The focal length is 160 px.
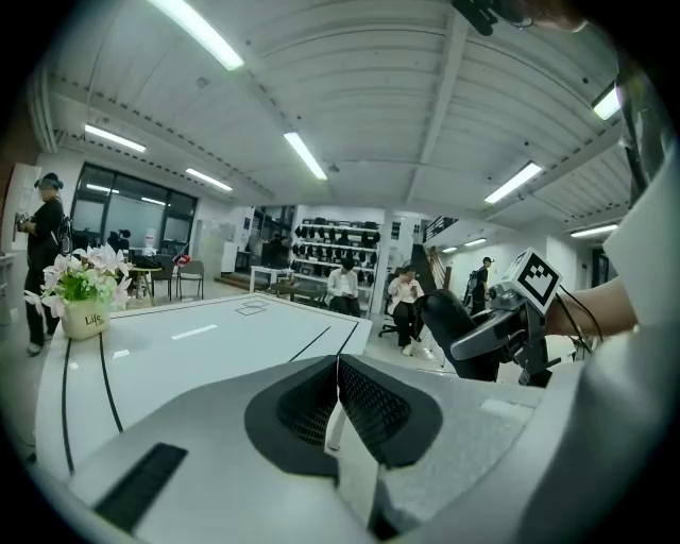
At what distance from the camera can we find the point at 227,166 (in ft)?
9.06

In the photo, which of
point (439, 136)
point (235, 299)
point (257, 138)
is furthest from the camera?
point (257, 138)

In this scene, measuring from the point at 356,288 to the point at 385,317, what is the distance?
133.0 cm

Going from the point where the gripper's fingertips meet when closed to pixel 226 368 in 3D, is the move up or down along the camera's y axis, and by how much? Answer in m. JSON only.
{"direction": "down", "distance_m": 0.127}

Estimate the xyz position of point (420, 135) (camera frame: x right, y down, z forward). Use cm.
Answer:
(107.6, -181.5, 160.0)

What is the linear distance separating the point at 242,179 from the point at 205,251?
96.40 inches

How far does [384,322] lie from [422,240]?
3.60 meters

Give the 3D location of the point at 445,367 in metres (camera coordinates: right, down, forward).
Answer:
(1.279, 1.147, 1.542)

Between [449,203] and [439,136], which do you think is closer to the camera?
[439,136]

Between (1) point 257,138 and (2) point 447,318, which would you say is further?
(1) point 257,138

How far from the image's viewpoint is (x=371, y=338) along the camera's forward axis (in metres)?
2.31

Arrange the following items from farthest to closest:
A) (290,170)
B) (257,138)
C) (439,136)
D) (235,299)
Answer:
(290,170) > (257,138) > (439,136) > (235,299)

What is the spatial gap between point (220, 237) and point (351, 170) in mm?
4444

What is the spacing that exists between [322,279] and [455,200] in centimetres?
361.7

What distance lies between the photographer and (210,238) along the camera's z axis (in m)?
4.07

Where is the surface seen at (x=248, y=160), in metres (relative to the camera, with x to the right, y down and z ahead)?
(-1.874, -2.291, 2.641)

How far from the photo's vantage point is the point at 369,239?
3.31m

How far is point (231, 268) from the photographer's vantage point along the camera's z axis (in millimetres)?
5003

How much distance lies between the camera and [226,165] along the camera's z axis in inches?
107.07

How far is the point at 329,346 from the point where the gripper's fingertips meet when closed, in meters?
0.33

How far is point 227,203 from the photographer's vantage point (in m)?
4.54

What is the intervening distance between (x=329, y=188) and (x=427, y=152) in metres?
2.42

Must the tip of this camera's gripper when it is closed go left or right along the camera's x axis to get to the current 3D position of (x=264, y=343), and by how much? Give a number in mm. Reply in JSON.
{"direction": "left", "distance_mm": 196}

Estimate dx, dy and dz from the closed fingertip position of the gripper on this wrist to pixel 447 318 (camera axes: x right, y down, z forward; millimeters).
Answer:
(145, 12, 85)

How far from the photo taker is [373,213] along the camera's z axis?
4.41 meters

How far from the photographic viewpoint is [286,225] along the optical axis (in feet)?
16.26

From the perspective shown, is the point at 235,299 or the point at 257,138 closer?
the point at 235,299
